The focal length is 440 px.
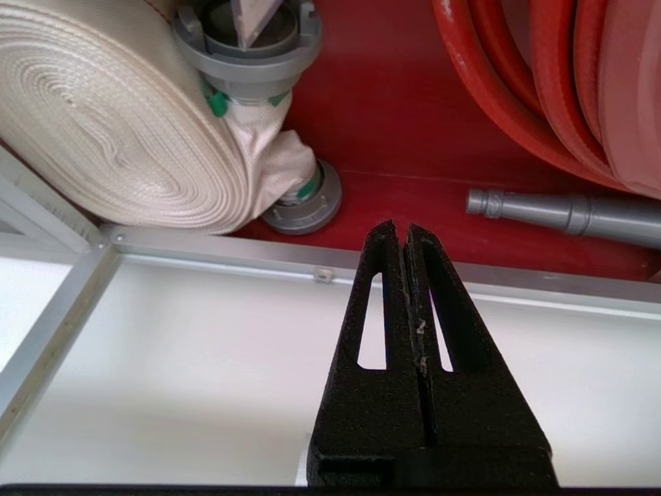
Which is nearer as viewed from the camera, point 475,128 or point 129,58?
point 129,58

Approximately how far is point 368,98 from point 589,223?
265 mm

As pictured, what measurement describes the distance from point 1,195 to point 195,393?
0.25 m

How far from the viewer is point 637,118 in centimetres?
21.0

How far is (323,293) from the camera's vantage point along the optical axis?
1.526 ft

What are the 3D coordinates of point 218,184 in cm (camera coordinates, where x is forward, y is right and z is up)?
(42.7, -10.4, 6.0)

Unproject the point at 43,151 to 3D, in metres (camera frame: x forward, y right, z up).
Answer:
(0.414, -0.254, 0.085)

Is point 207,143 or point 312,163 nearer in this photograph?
point 207,143

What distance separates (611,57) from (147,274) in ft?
1.49

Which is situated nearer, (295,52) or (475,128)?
(295,52)

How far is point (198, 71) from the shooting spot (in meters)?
0.35

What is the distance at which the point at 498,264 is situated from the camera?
50.5 centimetres

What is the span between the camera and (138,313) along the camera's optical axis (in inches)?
18.55

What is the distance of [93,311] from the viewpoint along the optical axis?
0.48 metres

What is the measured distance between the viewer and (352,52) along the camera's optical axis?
430mm

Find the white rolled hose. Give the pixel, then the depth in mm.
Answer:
(93, 117), 370 mm

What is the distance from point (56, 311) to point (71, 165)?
0.464 feet

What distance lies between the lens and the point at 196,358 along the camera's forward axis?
0.44 m
